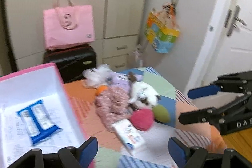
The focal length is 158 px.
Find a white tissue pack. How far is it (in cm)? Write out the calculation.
Position in the image: (130, 137)
Edges: (120, 141), (137, 130)
Apparent size = sqrt((137 - 120)**2 + (141 - 130)**2) = 20 px
True size ~ 4.7 cm
Distance = focal length * true size / apparent size = 158 * 4.7 / 20 = 37.1 cm
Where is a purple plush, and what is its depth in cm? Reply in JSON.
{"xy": [121, 78], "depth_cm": 48.8}
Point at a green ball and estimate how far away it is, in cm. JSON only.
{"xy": [161, 113], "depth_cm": 40.1}
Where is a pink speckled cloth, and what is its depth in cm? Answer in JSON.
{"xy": [111, 103], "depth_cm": 40.3}
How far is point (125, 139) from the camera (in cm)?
34.1
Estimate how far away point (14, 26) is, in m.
0.694
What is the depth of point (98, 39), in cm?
114.8
